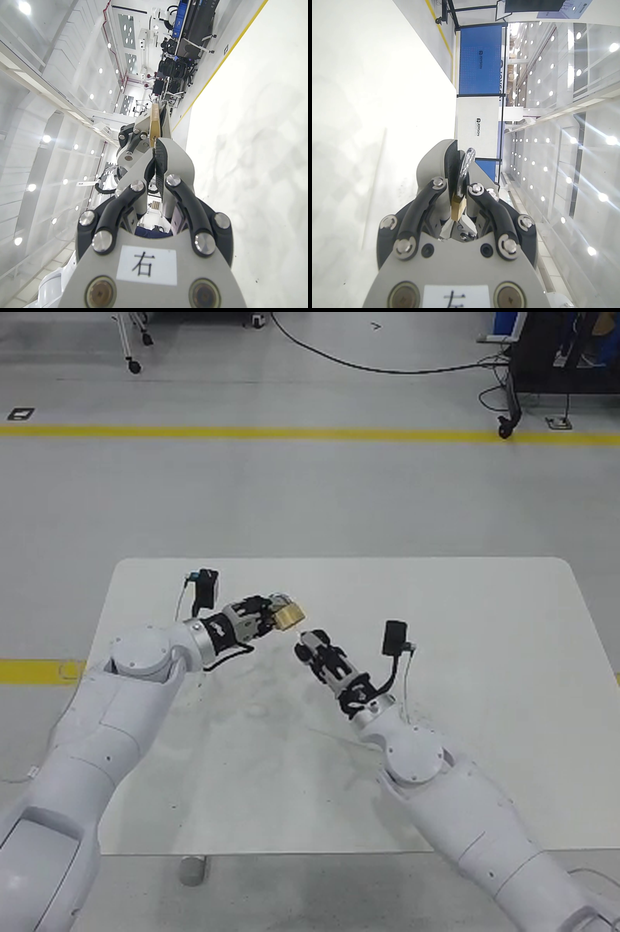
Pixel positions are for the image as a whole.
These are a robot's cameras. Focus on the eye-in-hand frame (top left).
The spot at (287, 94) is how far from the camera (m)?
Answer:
It's roughly 0.161 m from the lens.
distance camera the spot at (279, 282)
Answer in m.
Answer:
The spot at (279, 282) sits about 0.132 m away.
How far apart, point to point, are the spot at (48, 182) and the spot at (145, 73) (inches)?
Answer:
They're about 219.7 in apart.
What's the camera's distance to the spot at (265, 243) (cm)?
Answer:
Maybe 16.1 cm.
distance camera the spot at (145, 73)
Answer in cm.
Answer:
It's roughly 596.4 cm from the lens.
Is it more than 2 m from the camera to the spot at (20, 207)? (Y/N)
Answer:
Y
